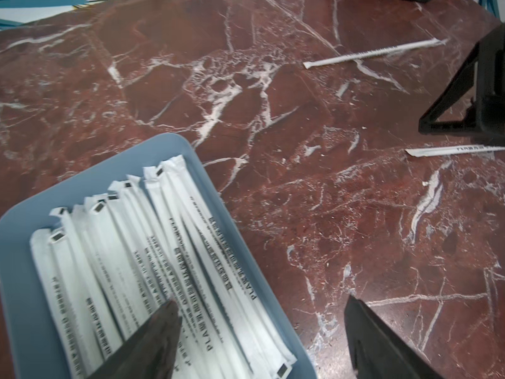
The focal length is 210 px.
(1) You're trying to reach the shallow grey-blue plastic tray at pixel (38, 354). Move left or right? Answer in JSON.
Solution: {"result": "left"}
(2) As the gripper's camera sees it, which way, up or down, to aim at the shallow grey-blue plastic tray at pixel (38, 354)? Answer in JSON.
Solution: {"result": "down"}
(3) What's the remaining forward stroke to the shallow grey-blue plastic tray at pixel (38, 354)? Report lengths in m. Answer in JSON.
Solution: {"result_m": 0.032}
